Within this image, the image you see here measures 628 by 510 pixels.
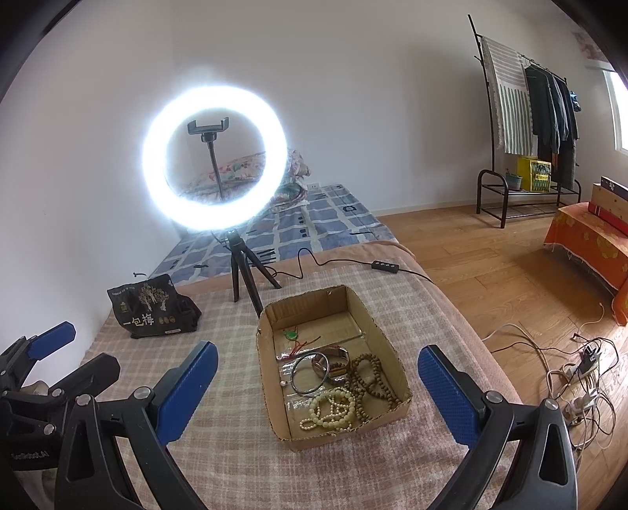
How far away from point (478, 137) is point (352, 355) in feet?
7.057

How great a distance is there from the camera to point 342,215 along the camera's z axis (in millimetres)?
1037

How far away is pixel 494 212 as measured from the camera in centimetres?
154.8

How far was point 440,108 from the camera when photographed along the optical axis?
1.364 m

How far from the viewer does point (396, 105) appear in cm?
136.6

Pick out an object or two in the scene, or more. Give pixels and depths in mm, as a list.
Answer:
- checked blanket (220, 443): 266 mm

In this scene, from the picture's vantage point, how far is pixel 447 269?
42.35 inches

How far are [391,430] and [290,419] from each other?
0.139m

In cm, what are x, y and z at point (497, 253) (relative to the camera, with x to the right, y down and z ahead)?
(104.1, -11.0, 109.6)

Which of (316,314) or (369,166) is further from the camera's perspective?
(369,166)

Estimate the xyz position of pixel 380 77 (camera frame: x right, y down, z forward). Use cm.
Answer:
(46.1, -138.7, 124.7)

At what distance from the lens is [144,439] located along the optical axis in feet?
0.138

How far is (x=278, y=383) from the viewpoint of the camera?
0.339 m

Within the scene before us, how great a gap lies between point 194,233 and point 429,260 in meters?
1.302

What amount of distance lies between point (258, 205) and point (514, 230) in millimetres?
1753

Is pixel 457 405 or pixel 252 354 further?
pixel 252 354

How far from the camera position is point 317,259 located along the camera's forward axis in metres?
0.681

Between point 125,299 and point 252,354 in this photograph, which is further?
point 125,299
